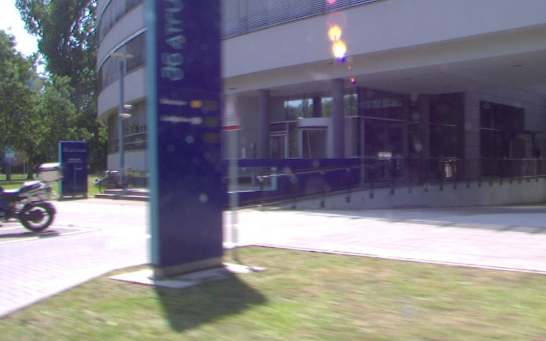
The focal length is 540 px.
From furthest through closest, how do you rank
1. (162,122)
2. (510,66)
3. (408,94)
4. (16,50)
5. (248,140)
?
1. (16,50)
2. (248,140)
3. (408,94)
4. (510,66)
5. (162,122)

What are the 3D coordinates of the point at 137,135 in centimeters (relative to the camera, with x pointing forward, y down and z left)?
(3447, -207, 788)

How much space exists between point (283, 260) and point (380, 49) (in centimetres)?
1095

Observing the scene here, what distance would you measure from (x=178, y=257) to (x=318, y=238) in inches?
127

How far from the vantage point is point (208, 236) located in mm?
7199

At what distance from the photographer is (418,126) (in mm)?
24047

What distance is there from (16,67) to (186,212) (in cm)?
4499

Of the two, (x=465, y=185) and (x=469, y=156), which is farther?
(x=469, y=156)

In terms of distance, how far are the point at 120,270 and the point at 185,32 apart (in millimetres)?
3092

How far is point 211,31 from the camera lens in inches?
284

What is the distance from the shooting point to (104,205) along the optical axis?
1830 cm

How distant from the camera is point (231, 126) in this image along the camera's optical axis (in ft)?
26.8

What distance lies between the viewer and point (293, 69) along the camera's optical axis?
2051 centimetres

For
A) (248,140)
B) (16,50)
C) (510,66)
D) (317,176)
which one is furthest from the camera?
(16,50)

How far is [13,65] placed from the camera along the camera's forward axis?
4634cm

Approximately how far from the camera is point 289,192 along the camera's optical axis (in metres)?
17.2

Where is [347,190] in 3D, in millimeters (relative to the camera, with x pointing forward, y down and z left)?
(18790, 677, -2598)

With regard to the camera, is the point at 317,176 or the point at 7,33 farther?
the point at 7,33

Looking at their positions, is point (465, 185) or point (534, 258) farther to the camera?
point (465, 185)

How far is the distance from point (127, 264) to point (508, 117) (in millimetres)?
27358

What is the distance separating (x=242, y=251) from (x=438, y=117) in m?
20.5

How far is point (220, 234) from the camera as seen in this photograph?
7.30m

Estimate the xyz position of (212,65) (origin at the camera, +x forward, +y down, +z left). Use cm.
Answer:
(723, -130, 75)
